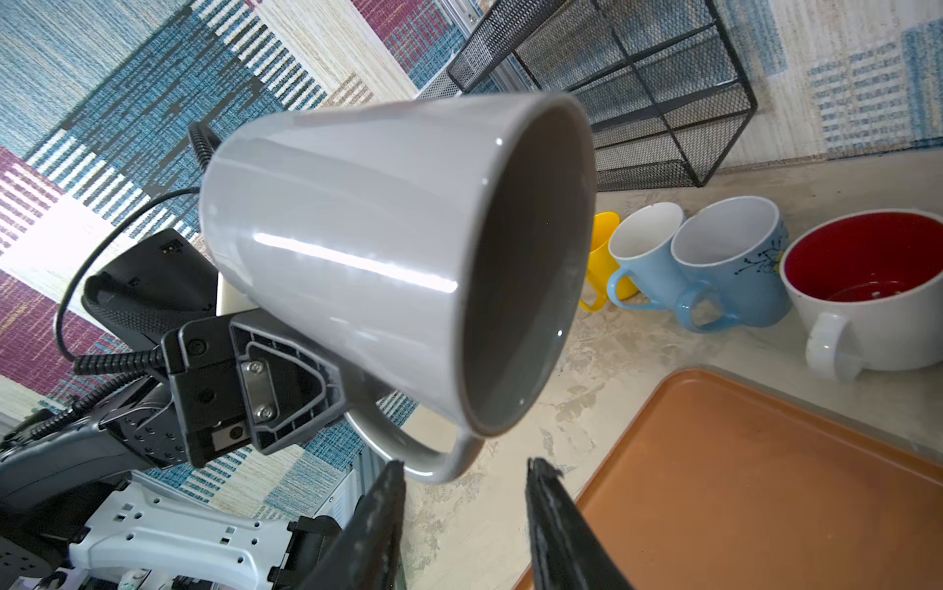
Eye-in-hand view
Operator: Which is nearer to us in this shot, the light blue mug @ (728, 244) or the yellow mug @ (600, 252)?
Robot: light blue mug
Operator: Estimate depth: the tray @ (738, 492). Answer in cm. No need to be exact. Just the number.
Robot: 26
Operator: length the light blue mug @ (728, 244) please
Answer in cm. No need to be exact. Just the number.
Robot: 11
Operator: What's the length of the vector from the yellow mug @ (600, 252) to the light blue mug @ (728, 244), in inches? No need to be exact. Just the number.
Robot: 5
